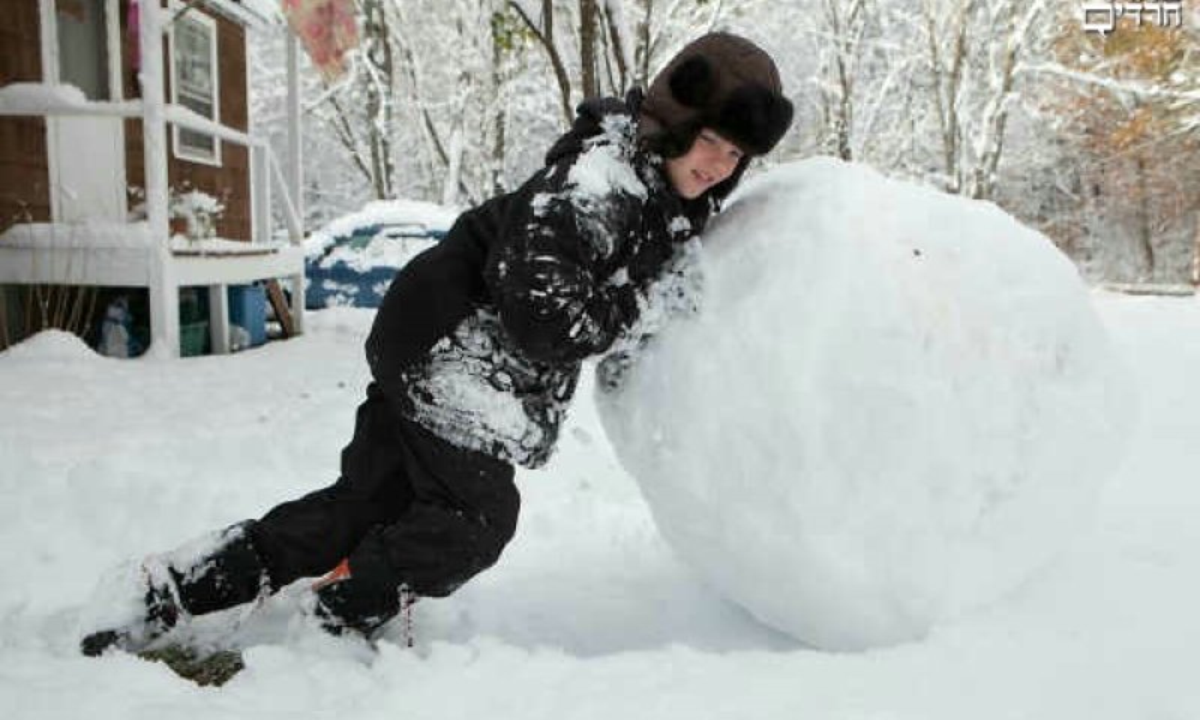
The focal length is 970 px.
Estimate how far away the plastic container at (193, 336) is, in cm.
728.5
